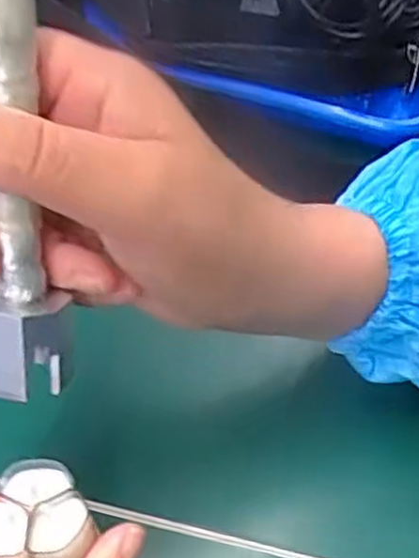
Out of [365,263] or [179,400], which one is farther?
[179,400]

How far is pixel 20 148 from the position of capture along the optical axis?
0.197 m

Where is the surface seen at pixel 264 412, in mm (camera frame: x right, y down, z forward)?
(28, 68, 349)

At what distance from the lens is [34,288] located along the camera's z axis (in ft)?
0.754

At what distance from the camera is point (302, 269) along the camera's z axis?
0.807ft

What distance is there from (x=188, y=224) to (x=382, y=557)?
221 mm

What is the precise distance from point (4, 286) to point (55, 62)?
2.67 inches

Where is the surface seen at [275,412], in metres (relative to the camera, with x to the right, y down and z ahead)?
(0.034, 0.068, 0.349)

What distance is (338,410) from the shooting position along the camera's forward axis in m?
0.345

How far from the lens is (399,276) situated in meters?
0.265

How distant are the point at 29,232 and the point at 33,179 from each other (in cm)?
2.9

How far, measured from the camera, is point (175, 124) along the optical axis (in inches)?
8.77

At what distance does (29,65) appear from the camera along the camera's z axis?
0.210 meters

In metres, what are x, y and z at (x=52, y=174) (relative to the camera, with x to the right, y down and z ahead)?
(-0.041, -0.027, 0.200)

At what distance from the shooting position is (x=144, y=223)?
0.688 feet

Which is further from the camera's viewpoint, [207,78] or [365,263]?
[207,78]

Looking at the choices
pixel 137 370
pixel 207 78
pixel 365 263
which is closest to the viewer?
pixel 365 263

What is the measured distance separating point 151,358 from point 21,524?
0.453ft

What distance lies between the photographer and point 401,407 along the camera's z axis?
1.108ft

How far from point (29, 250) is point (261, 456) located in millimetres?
179

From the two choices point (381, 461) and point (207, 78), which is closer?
point (381, 461)

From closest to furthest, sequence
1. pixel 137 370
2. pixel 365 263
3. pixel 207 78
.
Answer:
pixel 365 263 < pixel 137 370 < pixel 207 78

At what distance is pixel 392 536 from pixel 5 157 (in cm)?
26.0
